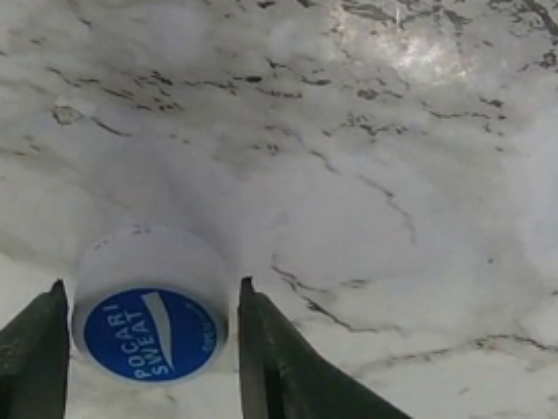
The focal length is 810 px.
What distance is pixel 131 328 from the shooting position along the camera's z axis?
0.474 feet

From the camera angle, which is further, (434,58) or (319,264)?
(319,264)

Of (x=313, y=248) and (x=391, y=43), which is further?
(x=313, y=248)

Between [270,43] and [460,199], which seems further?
[460,199]

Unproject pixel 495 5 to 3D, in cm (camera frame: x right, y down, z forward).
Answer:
(3.4, -3.2, 13.1)

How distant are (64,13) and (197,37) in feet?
0.071

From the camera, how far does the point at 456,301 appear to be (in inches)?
6.65

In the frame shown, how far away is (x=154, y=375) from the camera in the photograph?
152mm

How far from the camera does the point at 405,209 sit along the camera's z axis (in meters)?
0.154

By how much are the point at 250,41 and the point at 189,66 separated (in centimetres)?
1.1

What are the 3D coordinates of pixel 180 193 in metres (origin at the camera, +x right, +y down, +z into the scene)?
(-0.018, -0.003, 0.148)

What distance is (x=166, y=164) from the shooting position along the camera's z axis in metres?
0.144

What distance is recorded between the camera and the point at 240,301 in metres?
0.149

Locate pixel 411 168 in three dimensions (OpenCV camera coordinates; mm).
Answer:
(23, -7, 148)

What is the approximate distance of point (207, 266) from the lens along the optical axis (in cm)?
15.0

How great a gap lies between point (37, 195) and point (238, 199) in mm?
37

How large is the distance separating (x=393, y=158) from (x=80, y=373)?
3.27 inches

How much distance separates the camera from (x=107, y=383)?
0.580 feet

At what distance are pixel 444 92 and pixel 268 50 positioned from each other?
1.23 inches

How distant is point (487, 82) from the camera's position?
0.139 m
